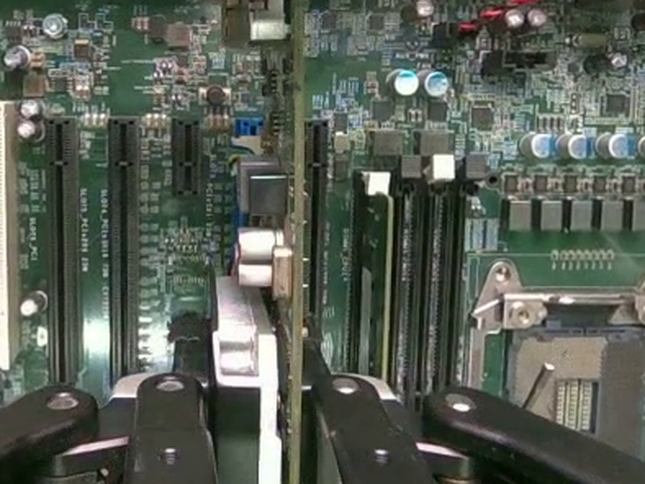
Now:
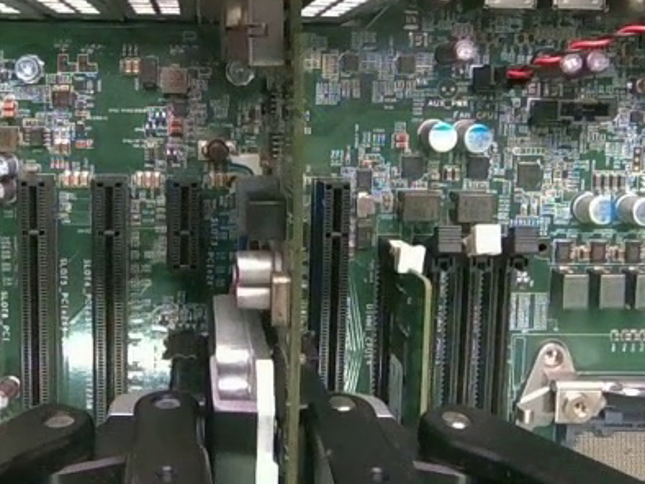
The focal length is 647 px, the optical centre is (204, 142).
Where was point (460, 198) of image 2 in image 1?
[422, 136]
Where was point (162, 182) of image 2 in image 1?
[168, 122]
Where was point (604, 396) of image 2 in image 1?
[545, 306]
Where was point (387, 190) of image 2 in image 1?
[360, 130]
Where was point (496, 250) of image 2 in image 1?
[450, 176]
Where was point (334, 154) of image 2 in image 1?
[315, 99]
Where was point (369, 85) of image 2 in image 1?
[344, 40]
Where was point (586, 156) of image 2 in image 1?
[531, 101]
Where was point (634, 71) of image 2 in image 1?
[571, 28]
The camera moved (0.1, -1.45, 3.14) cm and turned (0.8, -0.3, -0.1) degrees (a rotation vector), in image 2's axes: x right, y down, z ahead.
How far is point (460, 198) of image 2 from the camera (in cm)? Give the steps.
Match in image 1: (422, 136)
Lens distortion: small
Without the rotation = (422, 136) rotated by (-0.8, 0.3, 0.1) degrees = (426, 145)
Parallax in y = 145 − 198 = -53 px
Pixels from centre = 145 − 142 = 3 px
Depth = (focal length × move down − pixels from centre × move ahead) ÷ parallax = (647 × (-1.45) − 3 × 3.14) ÷ (-53) = (-938.15 − 9.42) ÷ (-53) = -947.57 ÷ (-53) = 17.9 cm
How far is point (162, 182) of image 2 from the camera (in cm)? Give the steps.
Match in image 1: (168, 122)
Lens distortion: small
Without the rotation = (168, 122) rotated by (-0.8, 0.3, 0.1) degrees = (171, 131)
Parallax in y = 131 − 182 = -51 px
Pixels from centre = 131 − 142 = -11 px
Depth = (focal length × move down − pixels from centre × move ahead) ÷ parallax = (647 × (-1.45) − (-11) × 3.14) ÷ (-51) = (-938.15 − (-34.54)) ÷ (-51) = -903.61 ÷ (-51) = 17.7 cm
